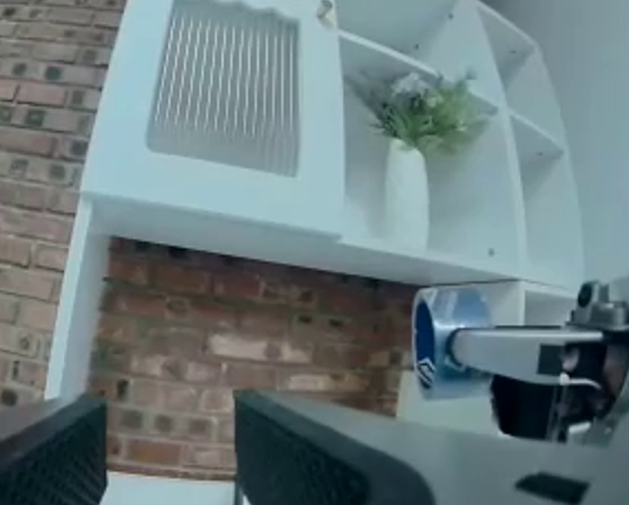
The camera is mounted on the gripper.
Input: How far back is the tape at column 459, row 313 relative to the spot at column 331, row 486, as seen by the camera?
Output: 21.0 centimeters
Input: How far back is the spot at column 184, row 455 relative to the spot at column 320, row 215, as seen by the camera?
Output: 19.6 centimeters
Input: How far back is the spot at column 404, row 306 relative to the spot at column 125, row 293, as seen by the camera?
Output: 32.6 centimeters
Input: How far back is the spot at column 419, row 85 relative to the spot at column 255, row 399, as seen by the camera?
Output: 44.8 centimeters
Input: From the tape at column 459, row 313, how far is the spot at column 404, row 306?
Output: 62.0 centimeters
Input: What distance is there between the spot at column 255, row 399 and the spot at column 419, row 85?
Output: 59.1 centimeters
